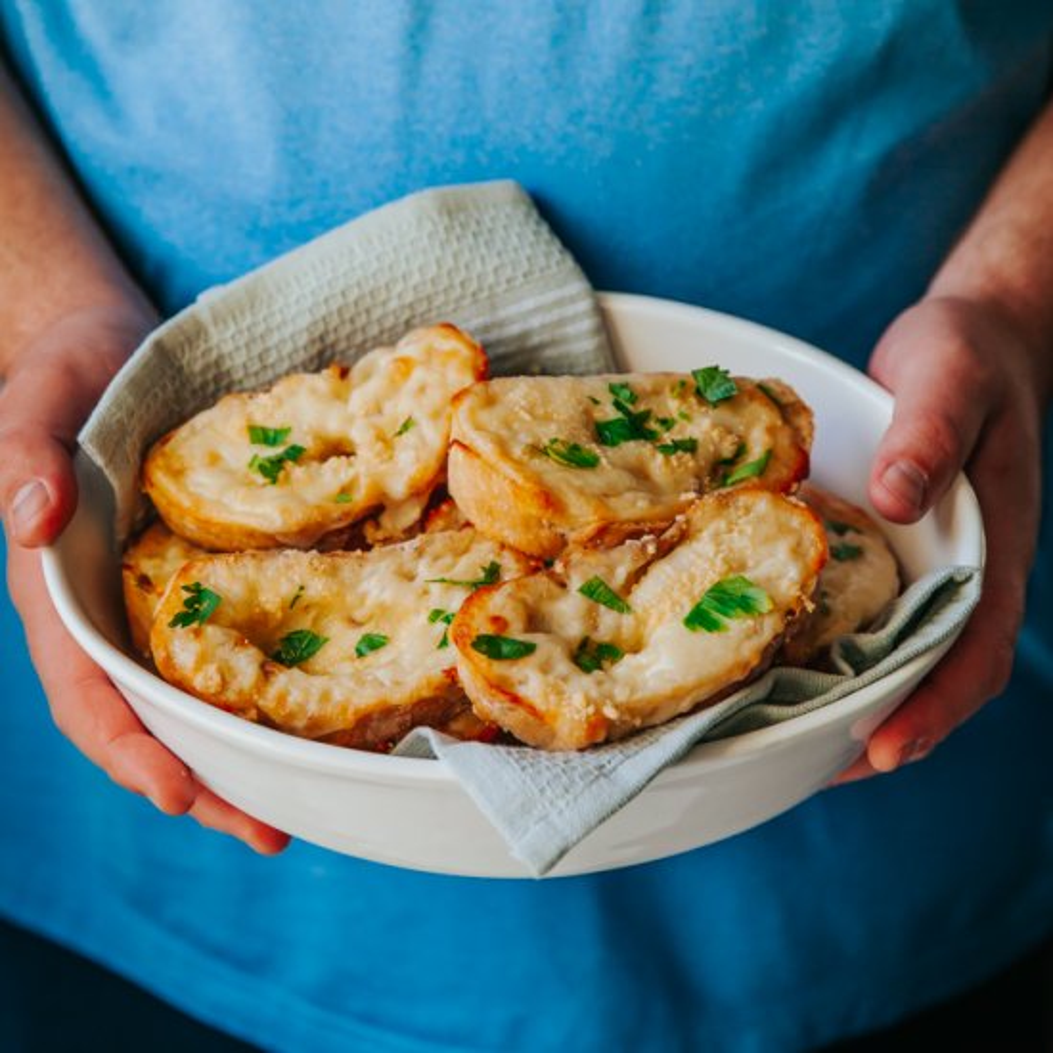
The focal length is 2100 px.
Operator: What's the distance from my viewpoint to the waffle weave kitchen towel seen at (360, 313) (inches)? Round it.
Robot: About 30 inches.
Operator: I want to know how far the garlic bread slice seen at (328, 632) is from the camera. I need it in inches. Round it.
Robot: Roughly 25 inches from the viewpoint.
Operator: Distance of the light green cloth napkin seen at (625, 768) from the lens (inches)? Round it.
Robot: Estimated at 22 inches.
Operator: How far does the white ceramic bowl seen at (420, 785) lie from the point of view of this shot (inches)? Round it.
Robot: Looks like 23 inches.
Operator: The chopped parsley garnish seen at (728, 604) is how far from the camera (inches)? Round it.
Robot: It's 24 inches away.
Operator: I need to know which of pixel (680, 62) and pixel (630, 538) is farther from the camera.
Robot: The more distant is pixel (680, 62).
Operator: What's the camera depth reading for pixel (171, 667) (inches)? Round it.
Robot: Somewhere near 24 inches.
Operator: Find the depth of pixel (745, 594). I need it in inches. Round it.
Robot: Roughly 24 inches from the viewpoint.
